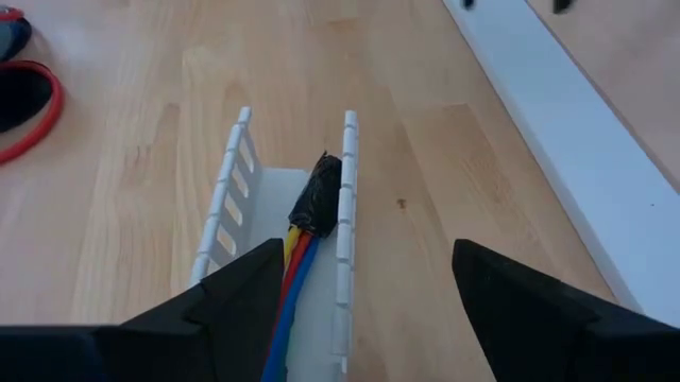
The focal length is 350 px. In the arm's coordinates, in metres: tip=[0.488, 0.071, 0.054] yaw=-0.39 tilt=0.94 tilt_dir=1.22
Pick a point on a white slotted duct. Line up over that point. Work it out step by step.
White slotted duct: pixel (346, 180)
Where the gripper would land: (371, 299)
Offset right in the picture ≈ -0.008 m
Offset up in the picture ≈ 0.028 m
Picture right, in the arm's axes = (cos(yaw), sin(yaw)) = (cos(-0.39), sin(-0.39)) = (0.925, -0.380)
Picture up, in the arm's axes = (-sin(yaw), cos(yaw)) = (0.380, 0.925)
Move = offset right * picture right + offset up * picture up = -0.008 * (0.925, -0.380) + 0.028 * (0.380, 0.925) = (0.003, 0.029) m
New position = tip + move = (0.488, 0.071) + (0.003, 0.029) = (0.491, 0.100) m
Length of the move = sqrt(0.003^2 + 0.029^2) = 0.029 m
Lined up to begin with (within 0.02 m)? 0.029 >= 0.02, so no
